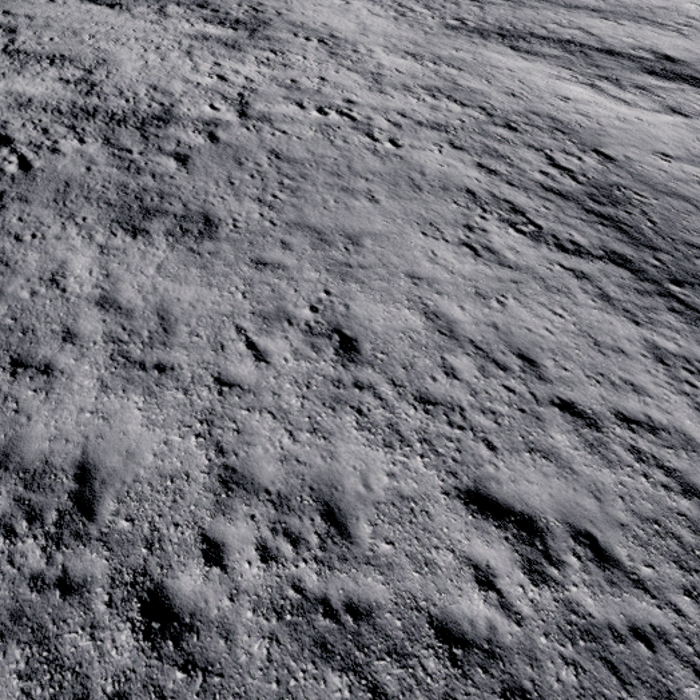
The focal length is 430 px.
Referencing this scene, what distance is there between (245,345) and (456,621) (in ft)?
21.0

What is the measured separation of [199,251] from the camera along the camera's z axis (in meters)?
11.4

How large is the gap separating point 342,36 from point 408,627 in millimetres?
31760

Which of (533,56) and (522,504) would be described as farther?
(533,56)

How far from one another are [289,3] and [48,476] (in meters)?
37.8

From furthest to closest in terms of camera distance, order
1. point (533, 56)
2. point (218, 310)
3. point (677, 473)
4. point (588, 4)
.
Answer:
point (588, 4) > point (533, 56) > point (218, 310) > point (677, 473)

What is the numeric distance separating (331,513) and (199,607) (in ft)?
7.63

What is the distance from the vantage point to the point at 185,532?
6.47 m

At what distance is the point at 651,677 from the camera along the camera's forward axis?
19.0 feet

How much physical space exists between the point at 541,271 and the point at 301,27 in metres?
25.8

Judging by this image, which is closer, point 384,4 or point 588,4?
point 384,4

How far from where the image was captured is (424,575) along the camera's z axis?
643 centimetres

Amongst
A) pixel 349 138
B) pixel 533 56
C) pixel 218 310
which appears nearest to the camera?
pixel 218 310

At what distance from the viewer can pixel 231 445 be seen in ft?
24.9

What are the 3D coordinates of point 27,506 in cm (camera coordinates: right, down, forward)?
(-514, 250, 647)

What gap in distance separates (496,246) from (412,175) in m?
4.58

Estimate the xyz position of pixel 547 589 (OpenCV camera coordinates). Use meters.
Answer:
(2.95, 3.62, 6.48)

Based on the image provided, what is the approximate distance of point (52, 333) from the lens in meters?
8.98

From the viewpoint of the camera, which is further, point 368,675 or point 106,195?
point 106,195

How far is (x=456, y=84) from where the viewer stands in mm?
22816

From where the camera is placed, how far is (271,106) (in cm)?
1876

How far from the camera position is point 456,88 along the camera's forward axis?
22389mm

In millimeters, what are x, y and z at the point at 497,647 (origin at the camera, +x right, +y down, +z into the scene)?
(2018, 4099, 5858)
